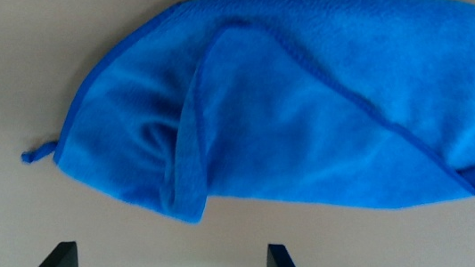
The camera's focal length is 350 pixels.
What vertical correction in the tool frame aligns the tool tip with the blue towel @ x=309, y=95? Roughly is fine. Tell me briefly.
74 millimetres up in the wrist view.
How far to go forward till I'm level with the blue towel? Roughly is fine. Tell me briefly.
Roughly 52 millimetres.
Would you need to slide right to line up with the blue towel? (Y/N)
Y.
